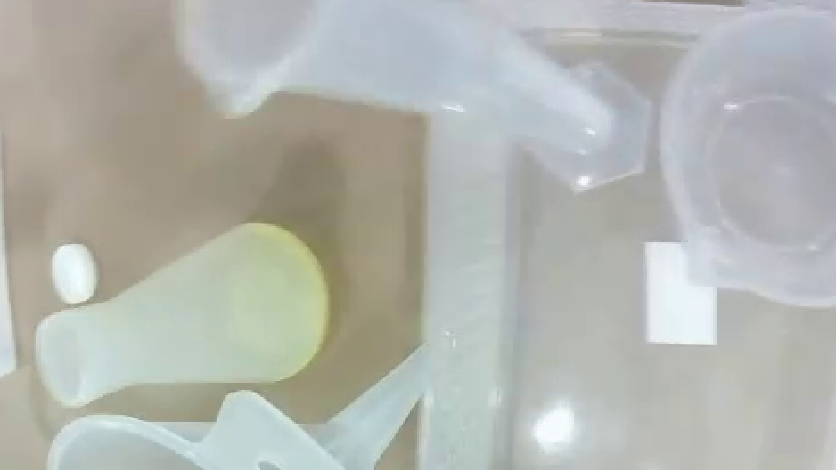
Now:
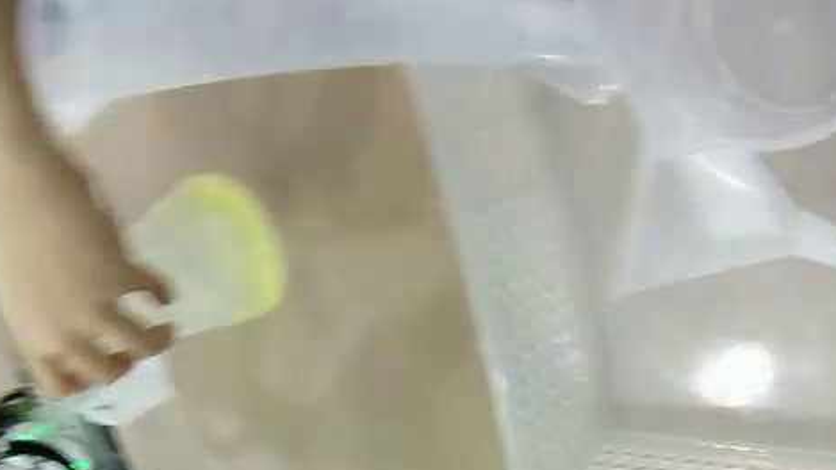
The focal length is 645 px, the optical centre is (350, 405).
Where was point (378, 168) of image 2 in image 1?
[320, 190]
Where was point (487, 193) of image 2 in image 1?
[456, 250]
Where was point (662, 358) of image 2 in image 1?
[568, 434]
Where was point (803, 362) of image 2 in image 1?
[702, 461]
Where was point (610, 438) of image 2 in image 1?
out of view
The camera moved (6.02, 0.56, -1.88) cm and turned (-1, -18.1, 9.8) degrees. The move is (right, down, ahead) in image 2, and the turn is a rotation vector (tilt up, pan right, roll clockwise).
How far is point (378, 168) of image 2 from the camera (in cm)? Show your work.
In image 1: (320, 190)
Lens distortion: too large to triangulate
Estimated depth ~ 39.0 cm
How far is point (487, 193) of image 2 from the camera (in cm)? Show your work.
In image 1: (456, 250)
Lens distortion: too large to triangulate
Estimated depth ~ 28.0 cm
